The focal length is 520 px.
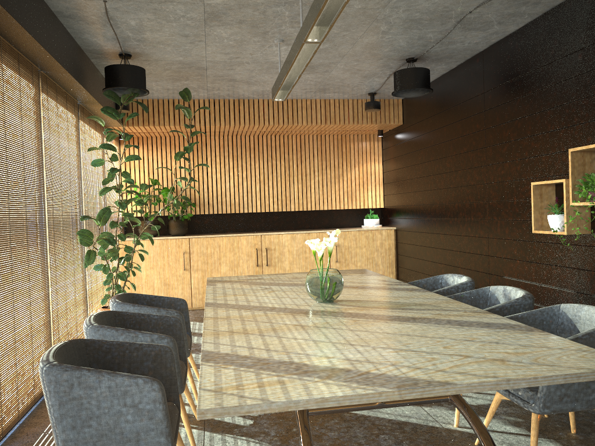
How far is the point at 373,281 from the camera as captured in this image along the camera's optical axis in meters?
4.92

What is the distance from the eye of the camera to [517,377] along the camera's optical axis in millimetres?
2038

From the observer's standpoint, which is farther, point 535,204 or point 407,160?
point 407,160

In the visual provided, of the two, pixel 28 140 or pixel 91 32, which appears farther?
pixel 91 32

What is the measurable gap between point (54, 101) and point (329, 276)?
11.9ft

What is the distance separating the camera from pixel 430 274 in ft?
26.3

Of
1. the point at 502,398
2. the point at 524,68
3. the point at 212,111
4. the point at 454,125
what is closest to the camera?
the point at 502,398

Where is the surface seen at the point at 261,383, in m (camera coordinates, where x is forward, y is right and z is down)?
(2.08, -0.14, 0.65)

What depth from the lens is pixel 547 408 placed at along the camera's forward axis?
2.90m

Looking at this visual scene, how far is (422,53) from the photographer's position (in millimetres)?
6269

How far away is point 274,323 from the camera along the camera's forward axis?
321 cm

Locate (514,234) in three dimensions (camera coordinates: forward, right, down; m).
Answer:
(5.73, 2.41, 0.13)

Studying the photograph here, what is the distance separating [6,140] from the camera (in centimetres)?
410

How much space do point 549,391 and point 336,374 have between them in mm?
1475

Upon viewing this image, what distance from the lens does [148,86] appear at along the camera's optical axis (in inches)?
290

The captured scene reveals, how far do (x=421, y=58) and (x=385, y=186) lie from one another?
3.65 meters

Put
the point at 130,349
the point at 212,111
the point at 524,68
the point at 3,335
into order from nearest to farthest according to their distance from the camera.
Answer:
the point at 130,349
the point at 3,335
the point at 524,68
the point at 212,111

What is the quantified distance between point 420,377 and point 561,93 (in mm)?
3903

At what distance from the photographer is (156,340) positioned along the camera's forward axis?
11.1 feet

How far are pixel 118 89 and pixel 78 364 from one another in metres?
3.71

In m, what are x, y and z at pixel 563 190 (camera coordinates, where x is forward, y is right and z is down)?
(4.91, 2.53, -0.31)

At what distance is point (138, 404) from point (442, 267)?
5.84m

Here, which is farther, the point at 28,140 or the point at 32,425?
the point at 28,140
